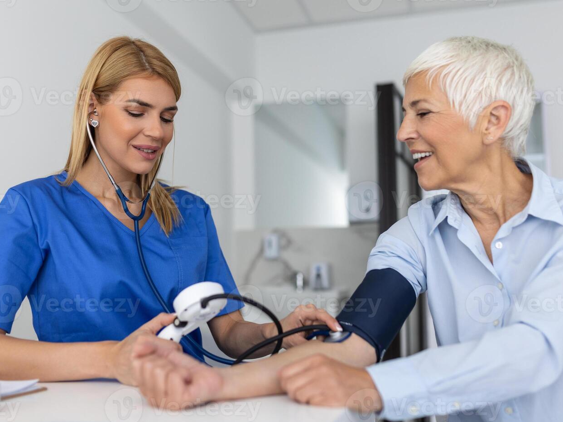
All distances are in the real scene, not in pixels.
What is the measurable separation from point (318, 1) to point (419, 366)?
9.80 feet

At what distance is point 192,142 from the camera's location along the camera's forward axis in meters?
3.08

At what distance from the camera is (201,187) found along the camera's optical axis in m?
3.21

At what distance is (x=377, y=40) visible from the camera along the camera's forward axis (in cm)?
361

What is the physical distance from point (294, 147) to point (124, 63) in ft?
7.91

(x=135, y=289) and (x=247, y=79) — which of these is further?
(x=247, y=79)

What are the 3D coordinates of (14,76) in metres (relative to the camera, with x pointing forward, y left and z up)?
(1.79, 0.87, 0.44)

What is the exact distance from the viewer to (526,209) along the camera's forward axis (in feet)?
3.37

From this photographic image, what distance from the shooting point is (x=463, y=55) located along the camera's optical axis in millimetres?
1069

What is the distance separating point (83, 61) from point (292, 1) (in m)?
1.64

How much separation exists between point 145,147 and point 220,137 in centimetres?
226

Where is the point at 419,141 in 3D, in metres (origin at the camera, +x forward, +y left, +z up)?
(1.14, -0.29, 0.14)

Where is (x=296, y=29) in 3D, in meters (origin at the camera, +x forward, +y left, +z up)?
(3.78, -0.11, 1.24)

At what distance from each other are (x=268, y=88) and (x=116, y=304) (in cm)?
286

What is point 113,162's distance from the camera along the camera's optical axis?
4.27 ft

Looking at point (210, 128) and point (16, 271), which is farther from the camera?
point (210, 128)

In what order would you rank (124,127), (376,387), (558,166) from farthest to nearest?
1. (558,166)
2. (124,127)
3. (376,387)

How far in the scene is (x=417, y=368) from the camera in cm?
78

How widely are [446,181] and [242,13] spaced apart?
9.20 feet

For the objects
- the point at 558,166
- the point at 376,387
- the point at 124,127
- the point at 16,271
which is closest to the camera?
the point at 376,387

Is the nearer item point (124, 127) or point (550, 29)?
point (124, 127)

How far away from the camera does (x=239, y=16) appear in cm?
357

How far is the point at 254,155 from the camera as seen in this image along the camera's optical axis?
12.3ft
